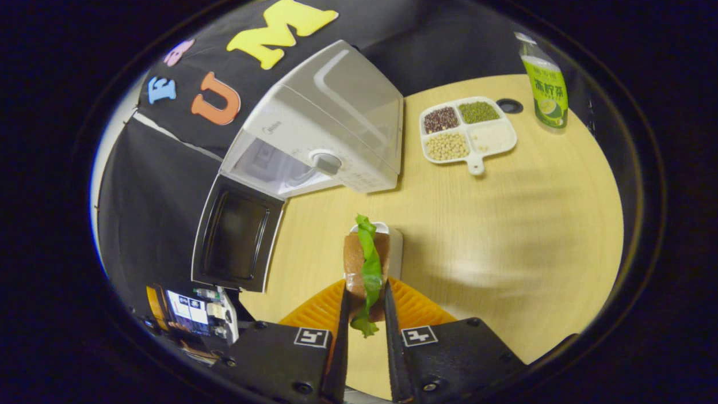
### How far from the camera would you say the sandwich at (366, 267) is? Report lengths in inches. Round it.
The sandwich at (366, 267) sits about 5 in away.

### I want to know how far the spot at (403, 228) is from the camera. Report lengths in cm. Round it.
Approximately 26 cm.

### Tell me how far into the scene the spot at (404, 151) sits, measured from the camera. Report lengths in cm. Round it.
Roughly 32 cm.

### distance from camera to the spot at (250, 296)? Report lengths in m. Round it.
I'd say 0.56 m.

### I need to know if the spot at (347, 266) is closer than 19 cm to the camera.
yes

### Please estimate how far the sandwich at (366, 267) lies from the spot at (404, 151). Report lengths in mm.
Somewhere around 265 mm.

